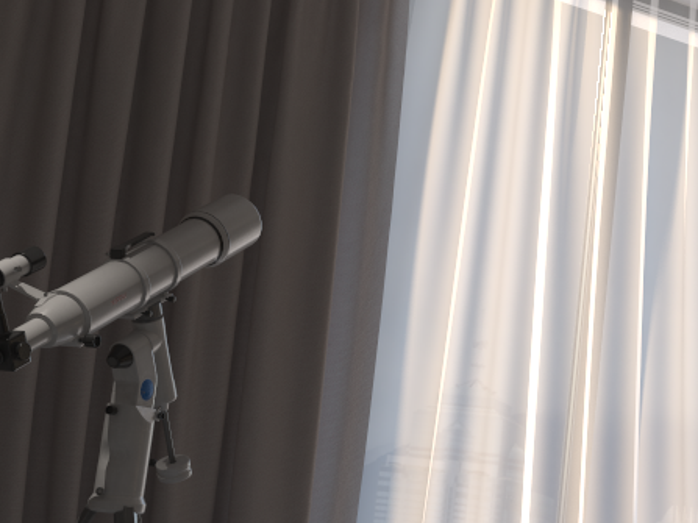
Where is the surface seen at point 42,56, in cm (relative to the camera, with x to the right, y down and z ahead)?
(-69, -47, 338)

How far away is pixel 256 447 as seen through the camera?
3330mm

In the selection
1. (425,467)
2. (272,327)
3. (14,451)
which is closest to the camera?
(14,451)

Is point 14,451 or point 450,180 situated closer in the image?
point 14,451

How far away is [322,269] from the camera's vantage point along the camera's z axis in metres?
3.48

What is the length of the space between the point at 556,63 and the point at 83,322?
1878mm

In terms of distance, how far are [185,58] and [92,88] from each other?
10.0 inches

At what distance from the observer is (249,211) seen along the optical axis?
2977 mm

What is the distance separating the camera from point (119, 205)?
3.42m

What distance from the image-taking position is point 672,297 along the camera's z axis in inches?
160

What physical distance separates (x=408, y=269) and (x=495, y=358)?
1.16ft

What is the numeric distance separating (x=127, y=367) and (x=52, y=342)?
0.76ft

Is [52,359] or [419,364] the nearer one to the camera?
[52,359]

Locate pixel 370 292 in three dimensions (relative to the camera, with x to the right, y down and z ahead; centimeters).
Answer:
(6, 8, 360)

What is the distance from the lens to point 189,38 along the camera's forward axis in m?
3.54

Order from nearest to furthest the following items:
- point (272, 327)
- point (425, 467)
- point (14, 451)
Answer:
point (14, 451) < point (272, 327) < point (425, 467)

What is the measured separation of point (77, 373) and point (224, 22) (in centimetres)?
92

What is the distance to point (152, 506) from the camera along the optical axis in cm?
327

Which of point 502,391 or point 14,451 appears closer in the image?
point 14,451

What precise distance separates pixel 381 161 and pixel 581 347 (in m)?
0.78

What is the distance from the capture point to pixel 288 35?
3.56 m

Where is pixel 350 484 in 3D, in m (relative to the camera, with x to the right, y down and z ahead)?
(0.01, 0.56, 3.50)

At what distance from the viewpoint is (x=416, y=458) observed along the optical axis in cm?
364
